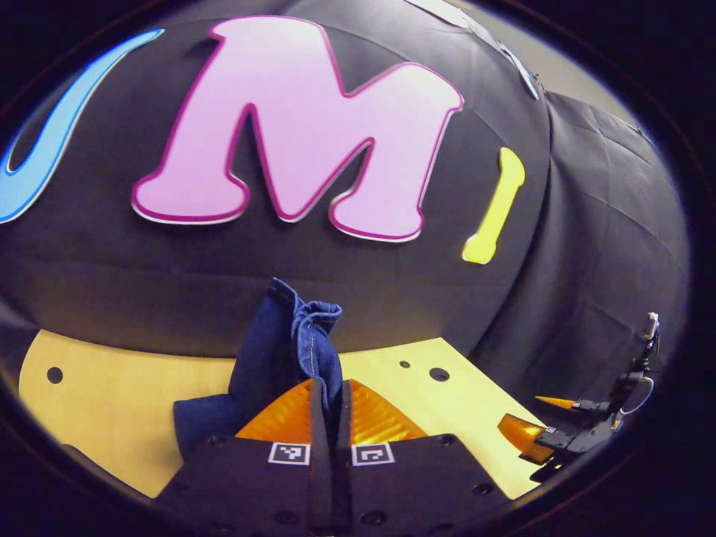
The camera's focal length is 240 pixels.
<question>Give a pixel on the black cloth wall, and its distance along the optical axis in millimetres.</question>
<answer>(170,276), 210 millimetres</answer>
